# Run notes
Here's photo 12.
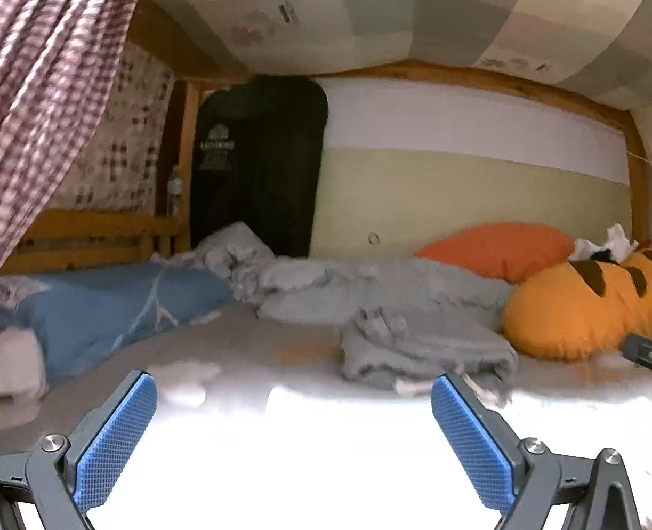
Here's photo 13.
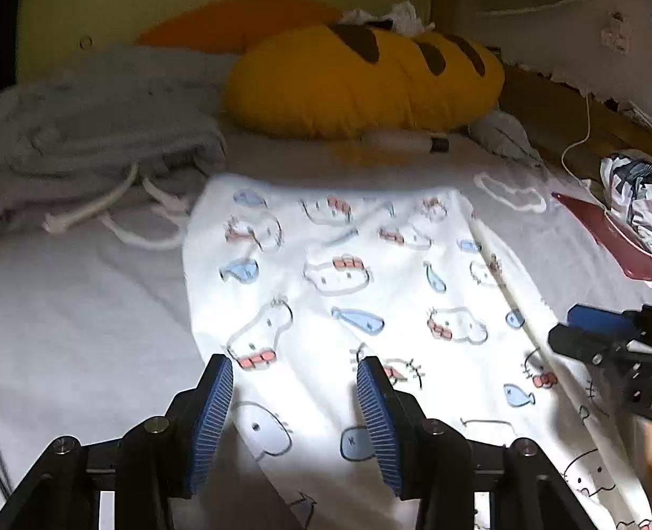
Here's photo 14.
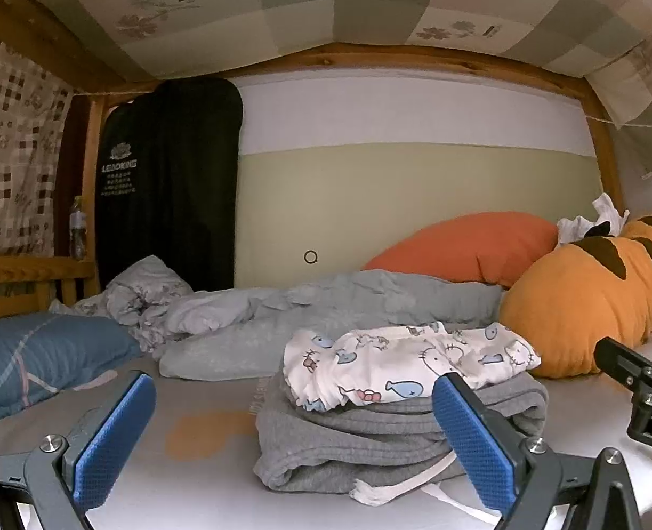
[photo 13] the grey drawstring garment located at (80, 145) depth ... 24.7cm.
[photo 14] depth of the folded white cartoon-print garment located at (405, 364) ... 26.5cm.
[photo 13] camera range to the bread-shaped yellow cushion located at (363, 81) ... 45.1cm.
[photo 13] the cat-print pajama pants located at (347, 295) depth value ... 20.5cm.
